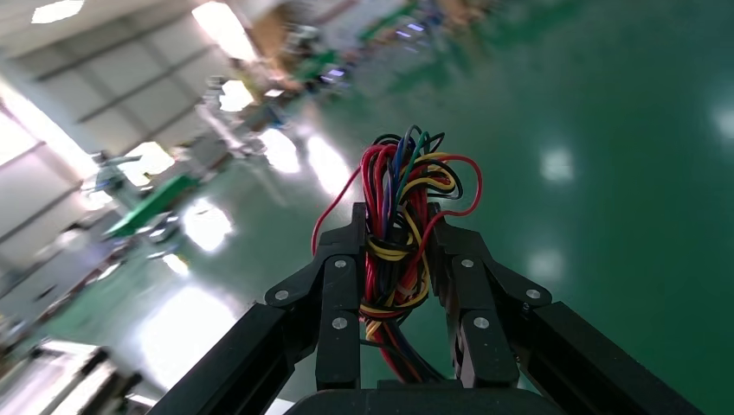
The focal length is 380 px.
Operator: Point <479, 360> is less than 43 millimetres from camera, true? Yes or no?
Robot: no
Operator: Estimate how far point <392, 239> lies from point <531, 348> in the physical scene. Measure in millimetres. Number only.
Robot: 62
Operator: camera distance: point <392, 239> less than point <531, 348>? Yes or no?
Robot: no
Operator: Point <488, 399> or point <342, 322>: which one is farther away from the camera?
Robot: point <342, 322>
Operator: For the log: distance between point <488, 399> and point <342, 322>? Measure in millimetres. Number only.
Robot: 36
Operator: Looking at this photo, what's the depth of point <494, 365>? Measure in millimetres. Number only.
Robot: 74
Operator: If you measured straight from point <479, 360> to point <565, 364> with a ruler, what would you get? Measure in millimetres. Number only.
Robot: 22
